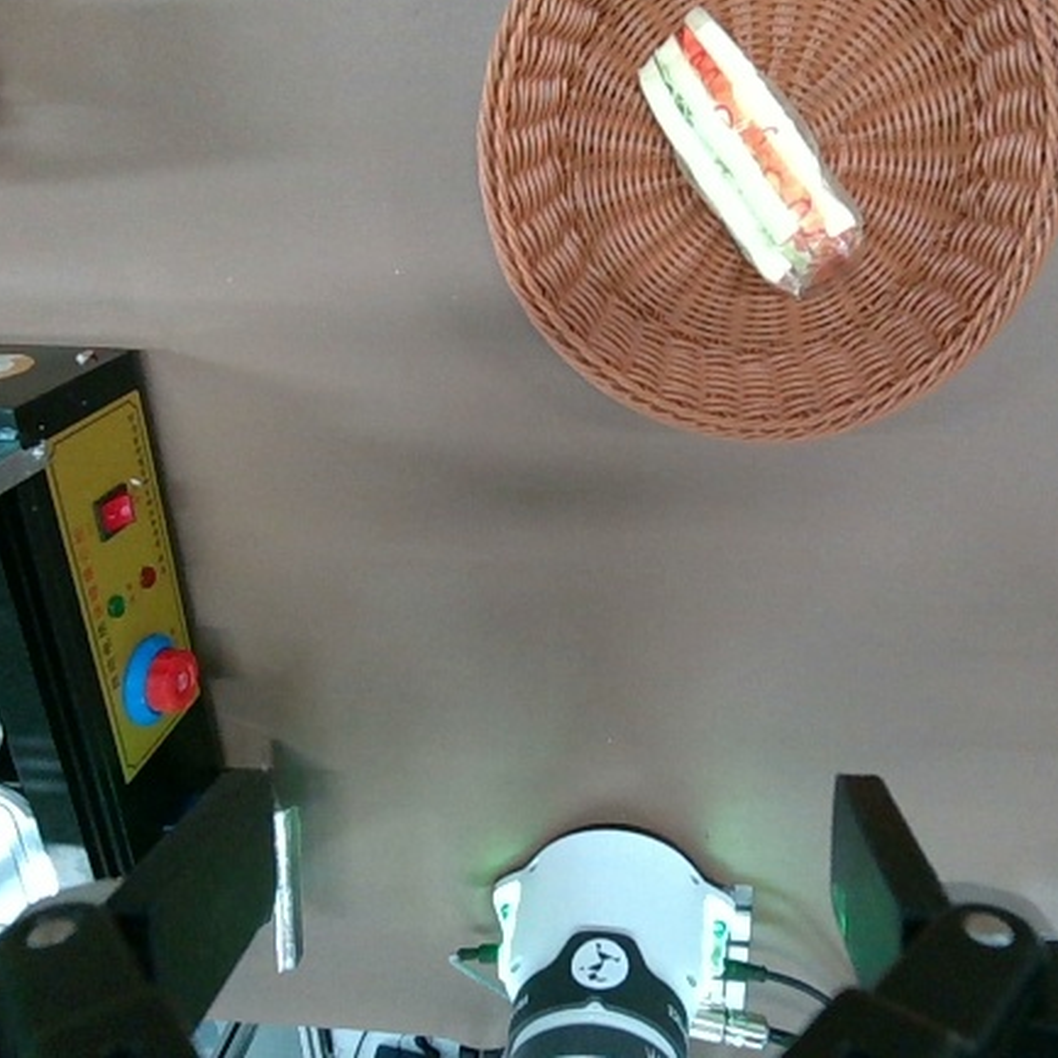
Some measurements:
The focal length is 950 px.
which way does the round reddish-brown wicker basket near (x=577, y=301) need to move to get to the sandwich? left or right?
right
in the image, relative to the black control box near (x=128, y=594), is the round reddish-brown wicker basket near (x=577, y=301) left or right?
right
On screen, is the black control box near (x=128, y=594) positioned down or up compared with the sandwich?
down
